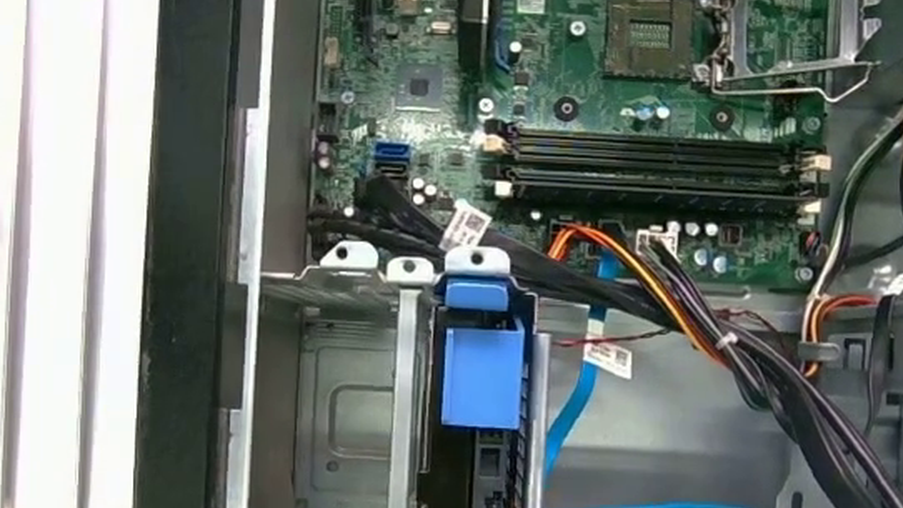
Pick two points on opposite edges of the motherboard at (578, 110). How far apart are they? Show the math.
Real size ≈ 24.4 cm
Endpoints: (319, 106), (826, 114)
Size in the image = √((826 − 319)² + (114 − 106)²) = 507 px
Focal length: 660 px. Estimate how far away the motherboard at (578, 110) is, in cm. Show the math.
Distance = focal length × real size / size in the image = 660 × 24.4 / 507 = 31.8 cm
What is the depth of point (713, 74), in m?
0.314
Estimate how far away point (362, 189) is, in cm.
27.9
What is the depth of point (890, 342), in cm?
25.8
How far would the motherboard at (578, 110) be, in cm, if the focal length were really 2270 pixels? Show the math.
Distance = focal length × real size / size in the image = 2270 × 24.4 / 507 = 109.2 cm
